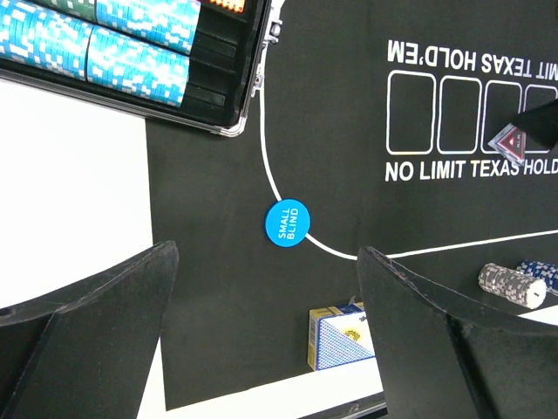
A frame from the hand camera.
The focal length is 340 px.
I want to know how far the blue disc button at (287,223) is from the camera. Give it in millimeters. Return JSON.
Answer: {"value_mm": 358}
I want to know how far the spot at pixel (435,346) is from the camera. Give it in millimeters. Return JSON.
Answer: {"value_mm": 78}
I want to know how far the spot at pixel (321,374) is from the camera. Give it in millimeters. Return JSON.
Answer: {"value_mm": 412}
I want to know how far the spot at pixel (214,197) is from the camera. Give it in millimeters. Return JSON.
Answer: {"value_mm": 329}
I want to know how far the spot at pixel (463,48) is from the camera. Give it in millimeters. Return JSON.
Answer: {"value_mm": 416}
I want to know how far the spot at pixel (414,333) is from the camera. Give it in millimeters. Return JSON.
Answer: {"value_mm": 89}
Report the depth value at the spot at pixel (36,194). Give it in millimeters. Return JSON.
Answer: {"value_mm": 273}
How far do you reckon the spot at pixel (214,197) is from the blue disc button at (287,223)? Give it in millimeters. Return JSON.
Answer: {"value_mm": 81}
